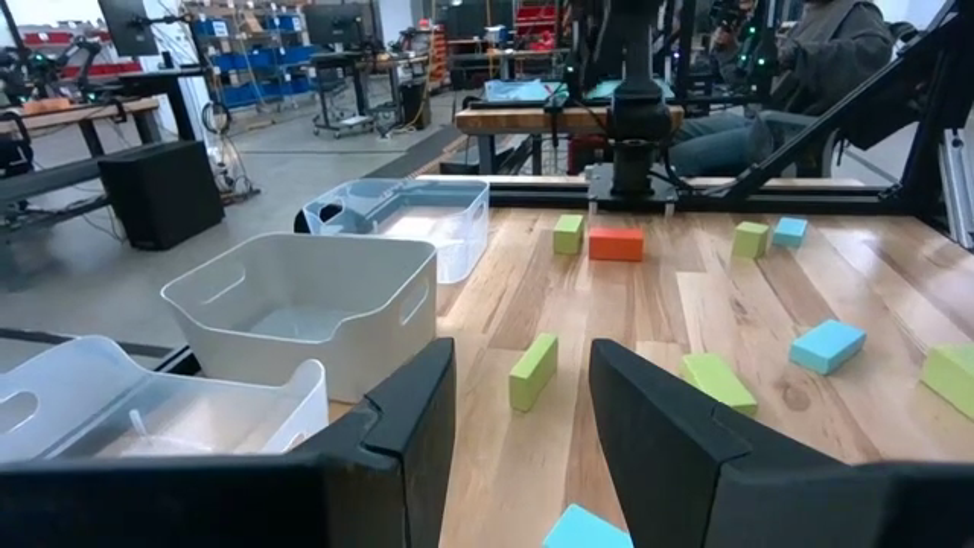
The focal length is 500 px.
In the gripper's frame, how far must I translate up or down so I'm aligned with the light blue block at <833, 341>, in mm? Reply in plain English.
You'd move 118 mm down.
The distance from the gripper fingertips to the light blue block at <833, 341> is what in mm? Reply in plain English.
About 368 mm straight-line.
